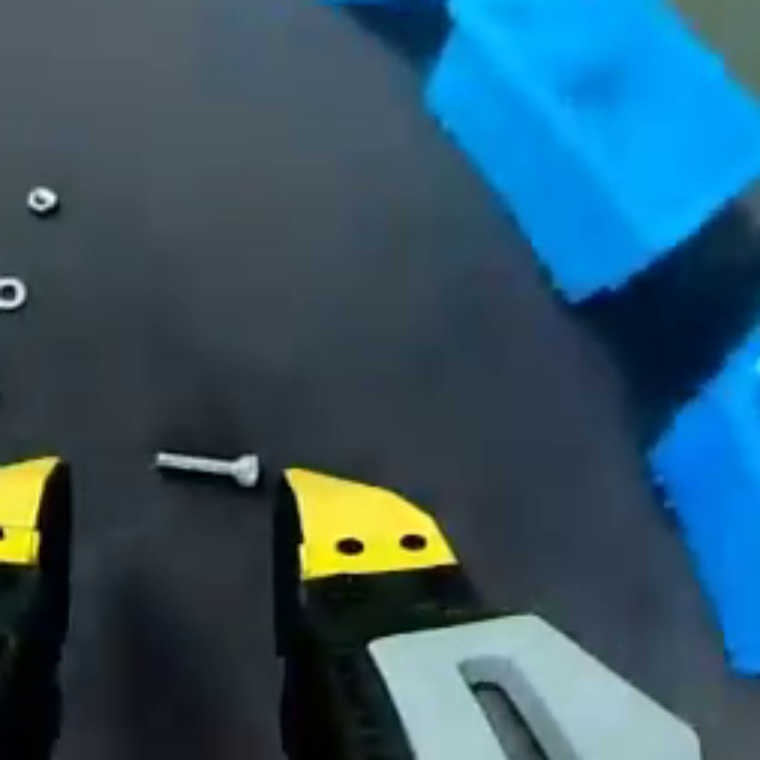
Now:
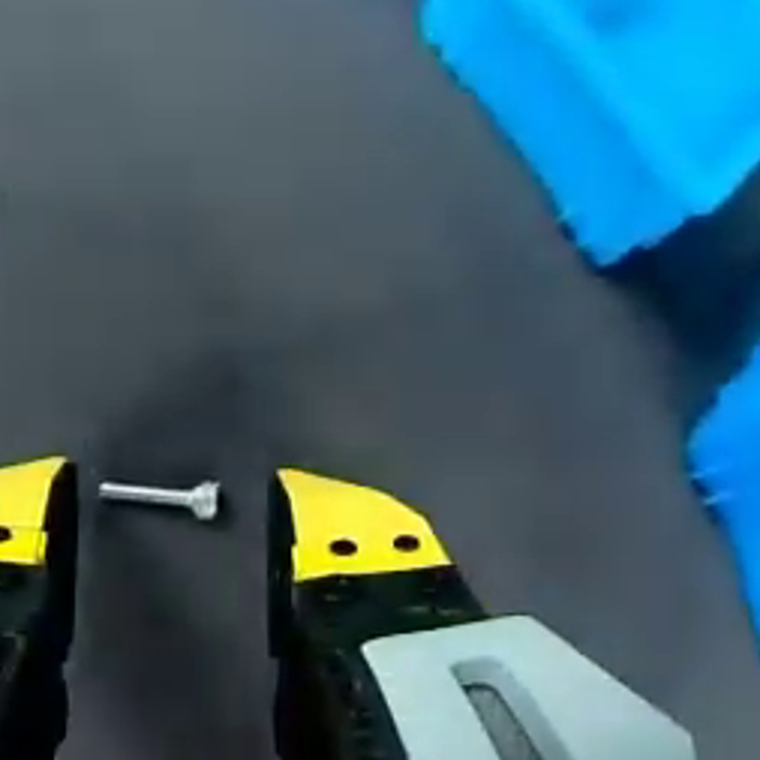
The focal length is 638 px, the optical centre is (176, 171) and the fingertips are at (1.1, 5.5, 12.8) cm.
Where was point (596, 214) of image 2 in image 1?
[568, 260]
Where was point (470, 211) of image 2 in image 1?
[462, 255]
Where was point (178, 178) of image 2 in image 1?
[220, 211]
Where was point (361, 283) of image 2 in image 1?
[370, 309]
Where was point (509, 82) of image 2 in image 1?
[499, 150]
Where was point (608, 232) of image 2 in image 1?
[577, 276]
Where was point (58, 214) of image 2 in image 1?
[121, 230]
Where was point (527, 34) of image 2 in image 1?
[517, 109]
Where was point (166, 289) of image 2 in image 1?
[210, 300]
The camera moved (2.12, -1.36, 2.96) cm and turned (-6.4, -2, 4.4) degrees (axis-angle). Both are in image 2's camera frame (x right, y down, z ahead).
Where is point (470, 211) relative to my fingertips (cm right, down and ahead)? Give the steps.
In image 1: (462, 255)
Lens distortion: noticeable, but triangulation still works here
Corrected for the turn = (462, 255) rotated by (6.4, 2, -4.4) degrees = (490, 161)
Parallax in y = 161 - 211 = -50 px
Pixels from centre = 161 - 171 = -10 px
Depth = (focal length * move down - pixels from centre * move ahead) / parallax = (638 * (-1.36) - (-10) * 2.96) / (-50) = (-867.68 - (-29.6)) / (-50) = -838.08 / (-50) = 16.8 cm
Right of the camera ≈ 8.4 cm
Down from the camera ≈ 1.2 cm
From the fingertips = (right, down, depth) - fingertips = (8.4, 1.2, 16.8) - (1.1, 5.5, 12.8) = (7.3, -4.3, 4.0) cm
Between the fingers? no
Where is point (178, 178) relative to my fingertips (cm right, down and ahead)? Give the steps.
In image 1: (220, 211)
Lens distortion: small
Corrected for the turn = (220, 211) rotated by (6.4, 2, -4.4) degrees = (243, 135)
Parallax in x = 243 - 178 = 65 px
Pixels from centre = 243 - 176 = 67 px
Depth = (focal length * move right - pixels from centre * move ahead) / parallax = (638 * 2.12 - 67 * 2.96) / 65 = (1352.56 - 198.32) / 65 = 1154.24 / 65 = 17.8 cm
Right of the camera = (x - centre x) * depth / focal length = (178 - 176) * 17.8 / 638 = 0.1 cm
Down from the camera = (y - centre y) * depth / focal length = (178 - 171) * 17.8 / 638 = 0.2 cm
From the fingertips = (right, down, depth) - fingertips = (0.1, 0.2, 17.8) - (1.1, 5.5, 12.8) = (-1.0, -5.3, 5.0) cm
Between the fingers? no
